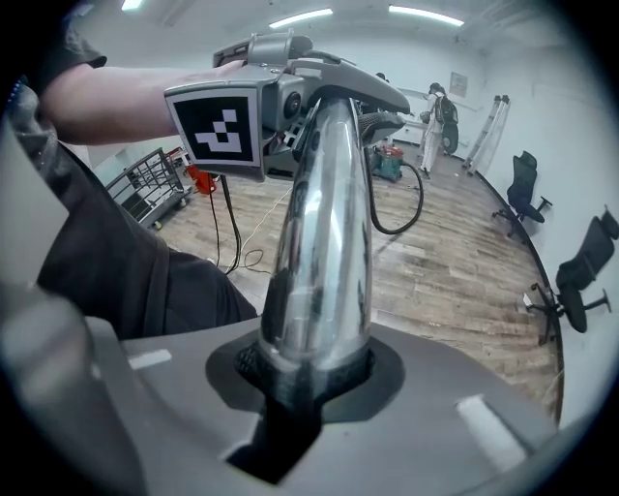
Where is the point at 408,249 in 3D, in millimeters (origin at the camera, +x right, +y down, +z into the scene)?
(818, 54, 1075)

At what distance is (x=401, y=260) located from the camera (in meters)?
1.019

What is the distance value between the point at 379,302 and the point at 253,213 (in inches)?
57.68

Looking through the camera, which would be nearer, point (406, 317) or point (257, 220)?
point (406, 317)

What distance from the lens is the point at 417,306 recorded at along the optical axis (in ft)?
2.561

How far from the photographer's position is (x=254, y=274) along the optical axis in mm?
1052

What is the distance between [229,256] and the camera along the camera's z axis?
3.912 feet

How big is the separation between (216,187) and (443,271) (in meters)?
3.159

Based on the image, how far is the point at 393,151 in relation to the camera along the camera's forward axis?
5.076ft

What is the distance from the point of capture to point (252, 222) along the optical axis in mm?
1455

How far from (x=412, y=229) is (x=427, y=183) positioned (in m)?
1.226

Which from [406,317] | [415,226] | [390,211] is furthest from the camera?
[390,211]

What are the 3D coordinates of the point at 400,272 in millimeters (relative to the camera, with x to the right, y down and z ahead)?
(664, 216, 953)

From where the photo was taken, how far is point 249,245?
49.10 inches

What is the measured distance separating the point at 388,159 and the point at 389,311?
1792mm

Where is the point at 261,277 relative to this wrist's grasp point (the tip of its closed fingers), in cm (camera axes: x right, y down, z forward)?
(-34.6, 20.1, 92.7)

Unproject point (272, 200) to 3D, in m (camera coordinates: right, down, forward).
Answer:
(-0.450, -0.518, 1.700)

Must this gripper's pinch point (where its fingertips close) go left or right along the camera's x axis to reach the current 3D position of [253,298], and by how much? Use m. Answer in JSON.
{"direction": "left", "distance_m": 0.373}

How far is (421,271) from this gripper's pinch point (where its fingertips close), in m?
1.192

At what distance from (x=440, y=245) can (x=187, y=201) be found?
352.7 centimetres

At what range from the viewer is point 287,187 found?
187.1 centimetres

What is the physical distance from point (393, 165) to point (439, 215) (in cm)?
86.8

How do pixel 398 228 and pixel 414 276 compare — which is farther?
pixel 398 228

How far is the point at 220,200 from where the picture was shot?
6.175 feet

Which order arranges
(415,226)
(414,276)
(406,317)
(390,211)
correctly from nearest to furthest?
(406,317)
(414,276)
(415,226)
(390,211)

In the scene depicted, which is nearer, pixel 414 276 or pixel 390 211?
pixel 414 276

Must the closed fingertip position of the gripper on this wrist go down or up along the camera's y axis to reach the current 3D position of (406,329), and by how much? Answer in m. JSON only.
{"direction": "down", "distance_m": 0.466}
